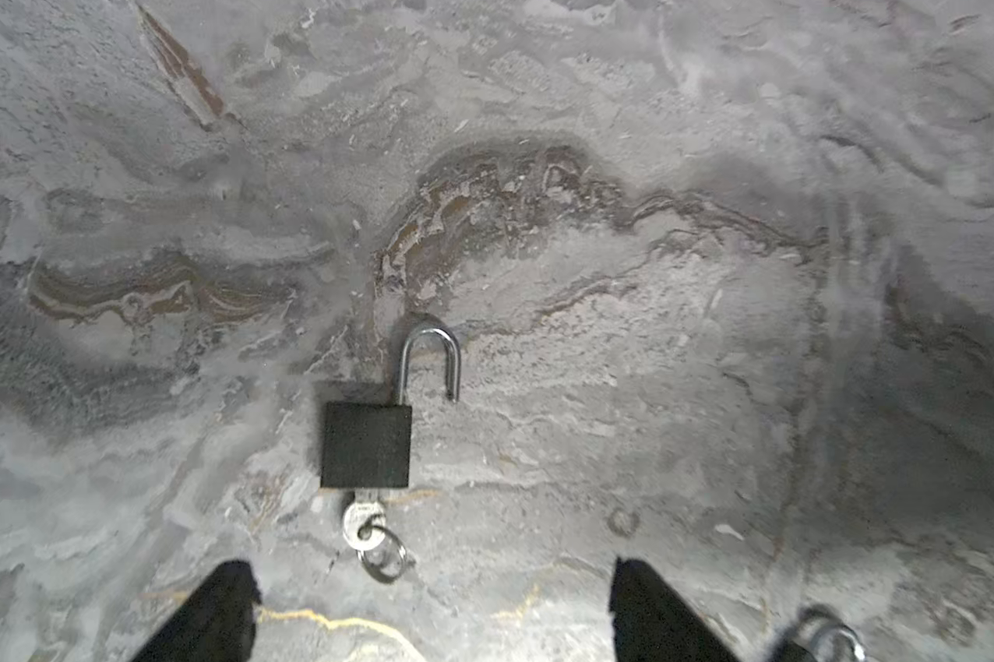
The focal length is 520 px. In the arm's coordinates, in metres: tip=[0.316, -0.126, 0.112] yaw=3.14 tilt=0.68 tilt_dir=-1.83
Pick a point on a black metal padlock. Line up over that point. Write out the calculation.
Black metal padlock: pixel (368, 433)
Spot straight below the gripper: (374, 502)
Offset right in the picture ≈ -0.003 m
Offset up in the picture ≈ 0.025 m
Picture right, in the arm's axes = (cos(yaw), sin(yaw)) = (cos(3.14), sin(3.14)) = (-1.000, 0.002)
Picture up, in the arm's axes = (-sin(yaw), cos(yaw)) = (-0.002, -1.000)
Move = offset right * picture right + offset up * picture up = -0.003 * (-1.000, 0.002) + 0.025 * (-0.002, -1.000) = (0.003, -0.025) m
New position = tip + move = (0.316, -0.126) + (0.003, -0.025) = (0.319, -0.151) m
Length of the move = sqrt(0.003^2 + (-0.025)^2) = 0.025 m
Lined up to begin with (within 0.02 m)? 0.025 >= 0.02, so no
